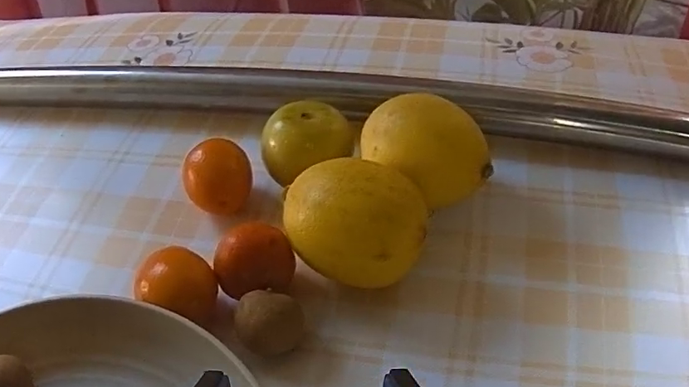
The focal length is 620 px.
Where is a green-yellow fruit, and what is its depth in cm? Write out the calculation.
Location: (308, 142)
Edge pixels: (262, 156), (345, 117)
Span in the image = √((345 - 262)² + (156 - 117)²) = 92 px
Actual span ≈ 4.6 cm
Distance = focal length × actual span / span in the image = 620 × 4.6 / 92 = 31.0 cm
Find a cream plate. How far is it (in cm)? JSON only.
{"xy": [103, 331], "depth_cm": 25.7}
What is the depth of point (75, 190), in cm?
35.1
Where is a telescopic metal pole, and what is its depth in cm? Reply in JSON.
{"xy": [252, 91], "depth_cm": 36.2}
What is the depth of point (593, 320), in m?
0.251
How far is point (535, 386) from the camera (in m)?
0.235
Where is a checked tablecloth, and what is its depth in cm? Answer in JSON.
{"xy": [626, 290], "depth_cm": 25.8}
